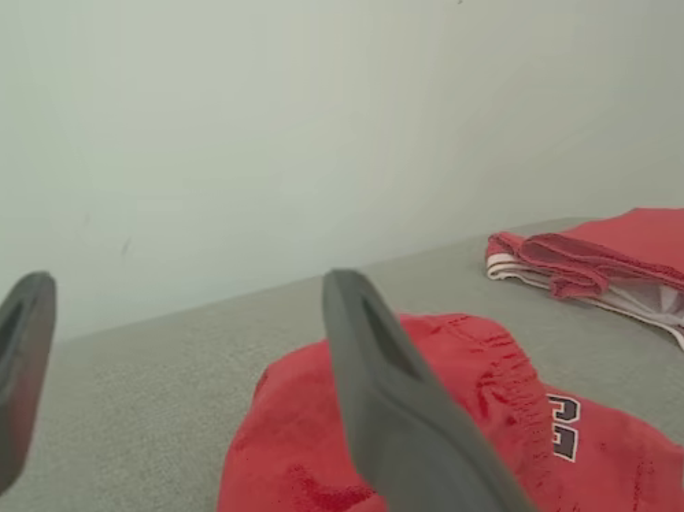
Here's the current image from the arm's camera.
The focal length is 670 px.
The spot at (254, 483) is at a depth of 0.23 m.
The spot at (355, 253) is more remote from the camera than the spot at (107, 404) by 0.42 m.
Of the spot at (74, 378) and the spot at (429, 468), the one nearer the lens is the spot at (429, 468).
